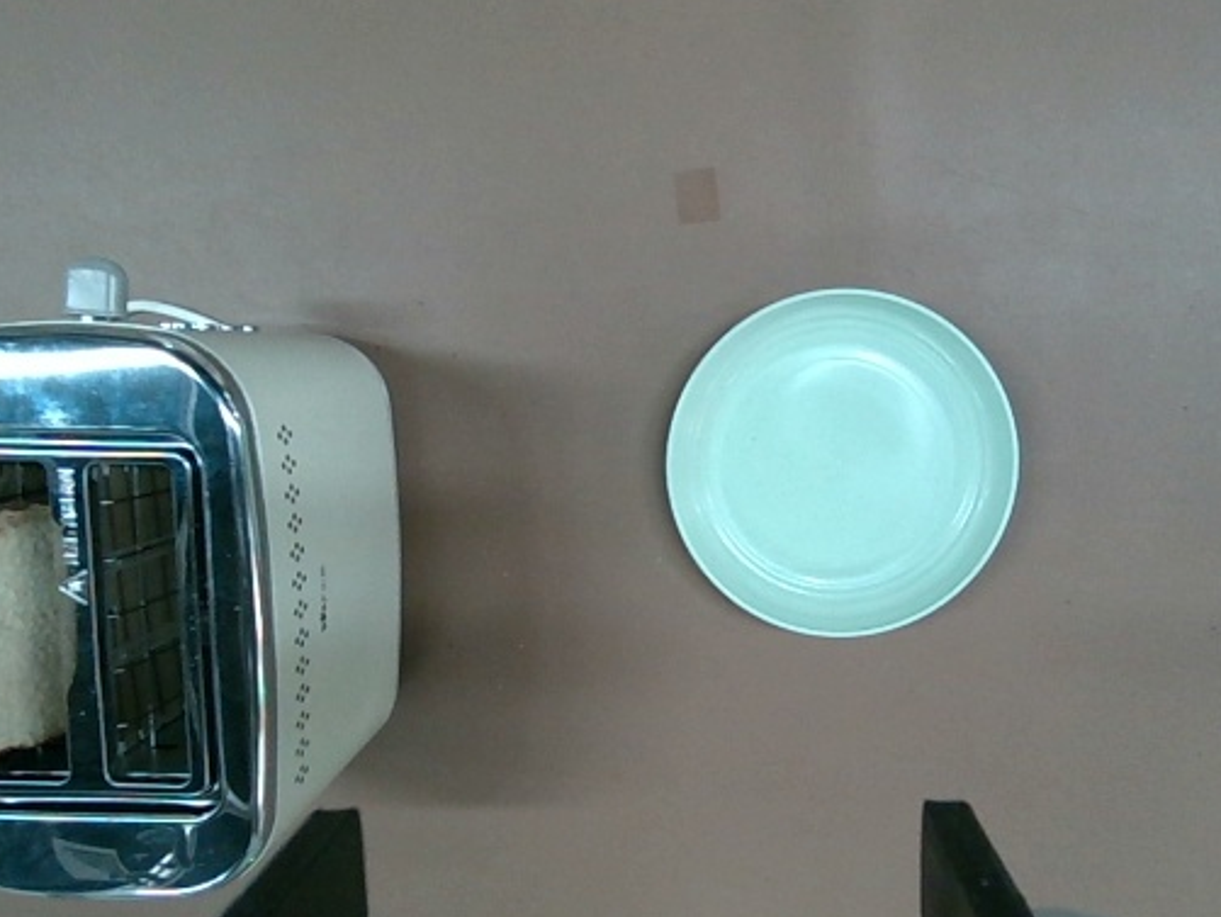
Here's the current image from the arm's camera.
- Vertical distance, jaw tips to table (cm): 40.0
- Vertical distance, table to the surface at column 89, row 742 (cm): 17.8
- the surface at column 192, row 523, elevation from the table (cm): 18.0
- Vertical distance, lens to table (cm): 55.5
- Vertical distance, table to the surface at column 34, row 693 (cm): 18.0
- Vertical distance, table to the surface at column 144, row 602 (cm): 15.7
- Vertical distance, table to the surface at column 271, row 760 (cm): 17.2
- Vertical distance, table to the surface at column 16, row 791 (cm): 18.1
